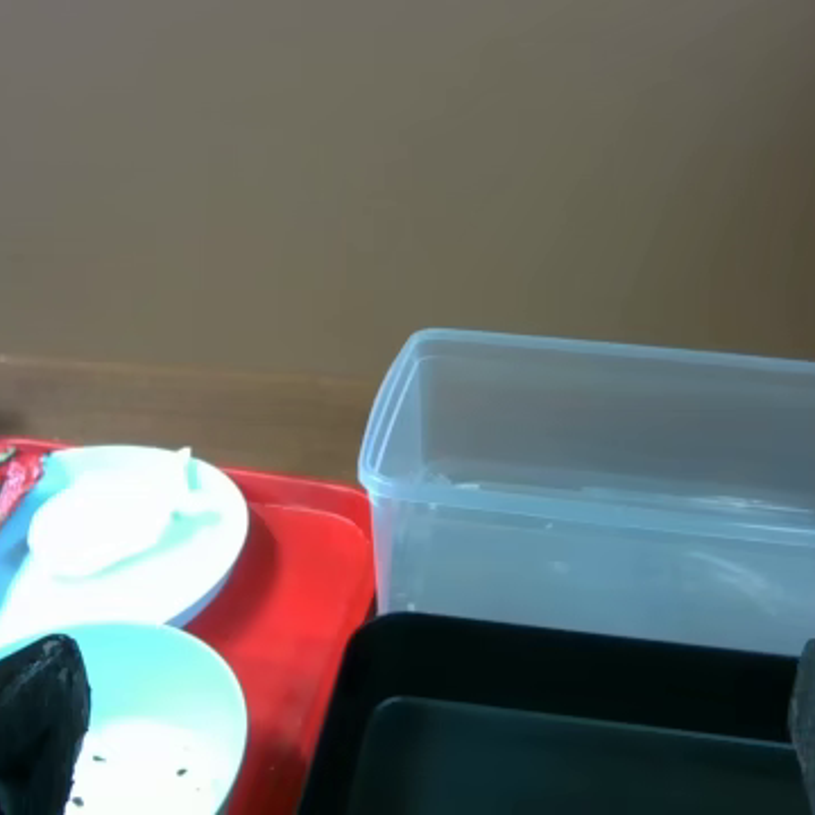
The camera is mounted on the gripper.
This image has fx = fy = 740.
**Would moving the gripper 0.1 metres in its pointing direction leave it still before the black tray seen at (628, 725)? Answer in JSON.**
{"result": true}

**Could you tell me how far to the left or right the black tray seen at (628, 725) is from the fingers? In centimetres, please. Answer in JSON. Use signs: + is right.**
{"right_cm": 7.9}

